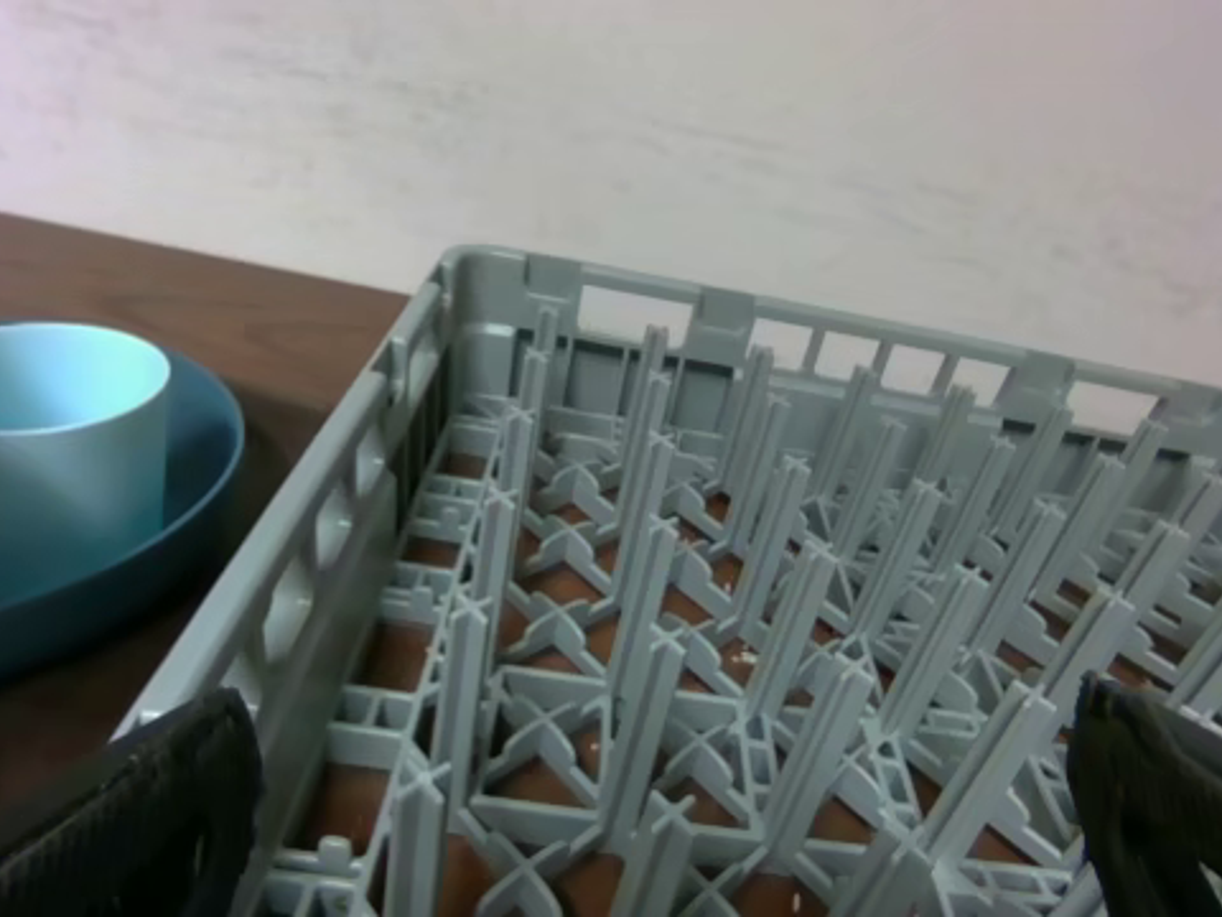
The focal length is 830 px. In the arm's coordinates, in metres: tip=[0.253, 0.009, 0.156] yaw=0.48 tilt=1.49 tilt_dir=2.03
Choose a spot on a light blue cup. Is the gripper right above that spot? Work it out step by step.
Light blue cup: pixel (26, 398)
Going straight down, the gripper lands: below the picture
Error right in the picture ≈ -0.214 m
Error up in the picture ≈ 0.204 m
Picture right, in the arm's axes = (cos(yaw), sin(yaw)) = (cos(0.48), sin(0.48)) = (0.887, 0.462)
Picture up, in the arm's axes = (-sin(yaw), cos(yaw)) = (-0.462, 0.887)
Move = error right * picture right + error up * picture up = -0.214 * (0.887, 0.462) + 0.204 * (-0.462, 0.887) = (-0.284, 0.082) m
Target = tip + move = (0.253, 0.009) + (-0.284, 0.082) = (-0.031, 0.091) m
Length of the move = sqrt((-0.284)^2 + 0.082^2) = 0.296 m
Lined up (within 0.02 m)? 0.296 >= 0.02, so no
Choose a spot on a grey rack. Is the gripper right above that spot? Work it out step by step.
Grey rack: pixel (596, 678)
Going straight down, the gripper lands: below the picture
Error right in the picture ≈ 0.007 m
Error up in the picture ≈ 0.161 m
Picture right, in the arm's axes = (cos(yaw), sin(yaw)) = (cos(0.48), sin(0.48)) = (0.887, 0.462)
Picture up, in the arm's axes = (-sin(yaw), cos(yaw)) = (-0.462, 0.887)
Move = error right * picture right + error up * picture up = 0.007 * (0.887, 0.462) + 0.161 * (-0.462, 0.887) = (-0.068, 0.146) m
Target = tip + move = (0.253, 0.009) + (-0.068, 0.146) = (0.185, 0.155) m
Length of the move = sqrt((-0.068)^2 + 0.146^2) = 0.161 m
Lined up (within 0.02 m)? 0.161 >= 0.02, so no
